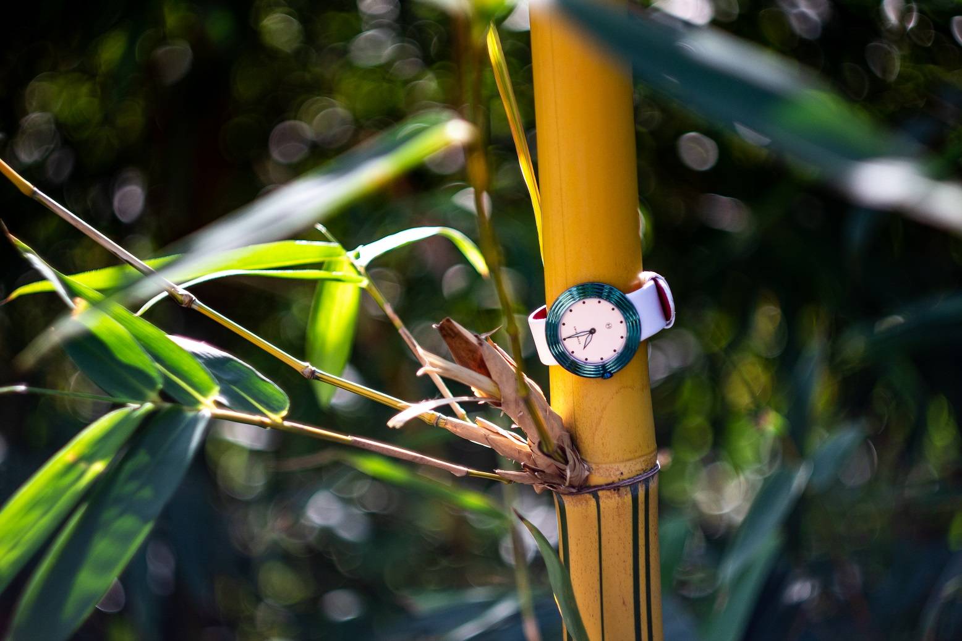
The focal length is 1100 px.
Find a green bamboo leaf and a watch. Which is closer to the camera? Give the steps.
Green bamboo leaf: pixel (327, 188), depth ≈ 35.3 cm
Watch: pixel (601, 326), depth ≈ 43.3 cm
Depths: 35.3 < 43.3
Answer: green bamboo leaf
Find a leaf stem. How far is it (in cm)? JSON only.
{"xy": [352, 443], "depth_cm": 45.4}
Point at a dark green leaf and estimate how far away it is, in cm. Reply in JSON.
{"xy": [143, 331], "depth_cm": 46.2}
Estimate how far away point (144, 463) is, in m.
0.45
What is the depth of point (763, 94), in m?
0.29
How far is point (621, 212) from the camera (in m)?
0.44
